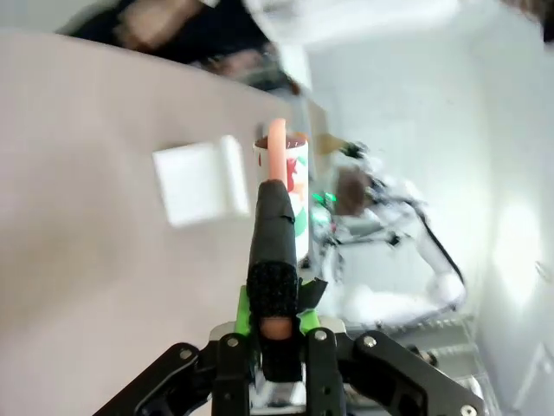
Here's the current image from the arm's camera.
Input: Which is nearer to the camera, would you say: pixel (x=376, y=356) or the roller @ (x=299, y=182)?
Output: pixel (x=376, y=356)
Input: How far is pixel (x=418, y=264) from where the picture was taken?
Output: 378.7 centimetres
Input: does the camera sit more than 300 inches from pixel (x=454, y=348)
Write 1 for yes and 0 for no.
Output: 0
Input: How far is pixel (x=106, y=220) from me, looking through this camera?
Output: 30.4 centimetres
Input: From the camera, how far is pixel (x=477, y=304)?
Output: 388.0 centimetres
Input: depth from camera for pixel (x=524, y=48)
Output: 182.3 centimetres
